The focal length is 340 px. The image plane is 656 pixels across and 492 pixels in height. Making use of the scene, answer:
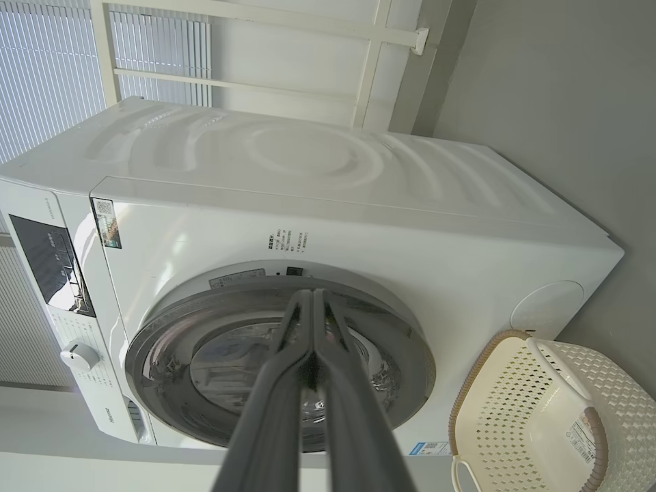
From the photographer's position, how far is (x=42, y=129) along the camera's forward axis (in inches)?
39.55

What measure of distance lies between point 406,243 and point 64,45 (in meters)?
1.150

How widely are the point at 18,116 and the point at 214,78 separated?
0.645 m

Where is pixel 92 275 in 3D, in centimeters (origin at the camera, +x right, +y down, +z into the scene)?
(-30.0, 3.8, 40.0)

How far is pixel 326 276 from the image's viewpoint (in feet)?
1.387

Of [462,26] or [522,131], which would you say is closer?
[522,131]

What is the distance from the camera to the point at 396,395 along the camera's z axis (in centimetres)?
51.6

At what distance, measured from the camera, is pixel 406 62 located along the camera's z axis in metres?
1.107

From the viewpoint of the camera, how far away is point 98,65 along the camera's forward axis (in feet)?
3.097

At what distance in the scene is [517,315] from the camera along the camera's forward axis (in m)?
0.500

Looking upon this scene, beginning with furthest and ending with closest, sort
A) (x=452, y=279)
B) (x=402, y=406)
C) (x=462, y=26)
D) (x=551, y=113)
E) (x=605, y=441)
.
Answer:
(x=462, y=26)
(x=551, y=113)
(x=402, y=406)
(x=452, y=279)
(x=605, y=441)

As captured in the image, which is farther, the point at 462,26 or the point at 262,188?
the point at 462,26

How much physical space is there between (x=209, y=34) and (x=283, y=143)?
693 mm

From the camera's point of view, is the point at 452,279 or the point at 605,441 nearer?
the point at 605,441

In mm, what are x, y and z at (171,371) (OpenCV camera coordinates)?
(-228, 185, 469)

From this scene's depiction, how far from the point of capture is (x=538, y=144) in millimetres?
654

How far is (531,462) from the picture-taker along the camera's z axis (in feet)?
1.860

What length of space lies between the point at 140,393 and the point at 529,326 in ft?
1.912

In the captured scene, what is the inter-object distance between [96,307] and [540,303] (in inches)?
24.43

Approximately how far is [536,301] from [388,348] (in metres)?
0.223

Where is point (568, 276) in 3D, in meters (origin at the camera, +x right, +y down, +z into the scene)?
(0.319, 0.041, 0.463)

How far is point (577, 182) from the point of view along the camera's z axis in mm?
564

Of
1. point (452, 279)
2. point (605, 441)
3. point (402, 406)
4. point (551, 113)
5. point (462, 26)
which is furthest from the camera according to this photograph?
point (462, 26)
